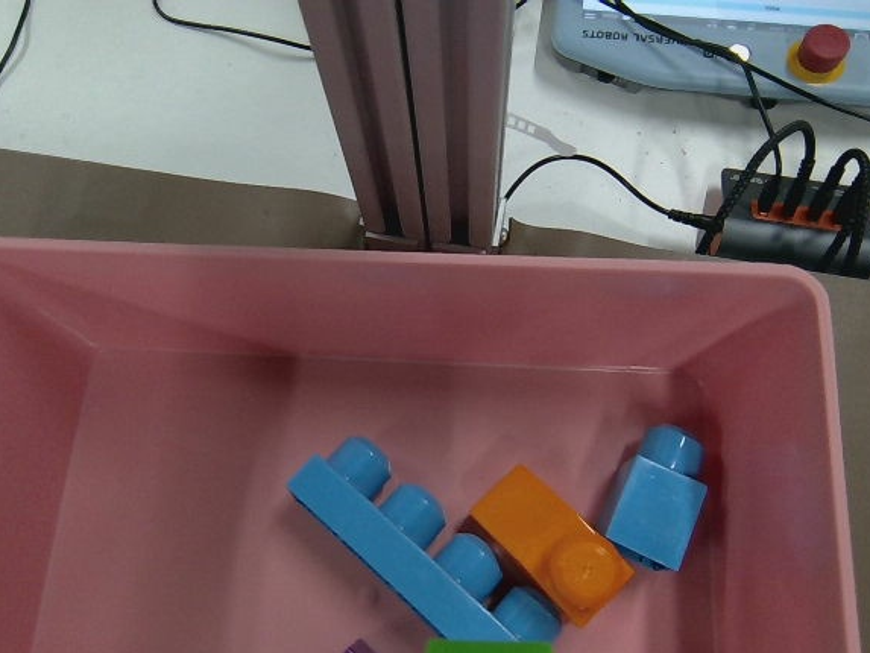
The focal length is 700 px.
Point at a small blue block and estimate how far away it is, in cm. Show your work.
Pixel: (653, 507)
Endpoints: (616, 479), (699, 512)
Size in the image = √((699 - 616)² + (512 - 479)²) = 89 px
Physical size ≈ 3.5 cm
Distance from the camera = focal length · physical size / size in the image = 700 · 3.5 / 89 = 27.5 cm
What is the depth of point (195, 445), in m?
0.339
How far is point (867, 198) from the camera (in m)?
0.363
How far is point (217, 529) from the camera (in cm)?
32.6
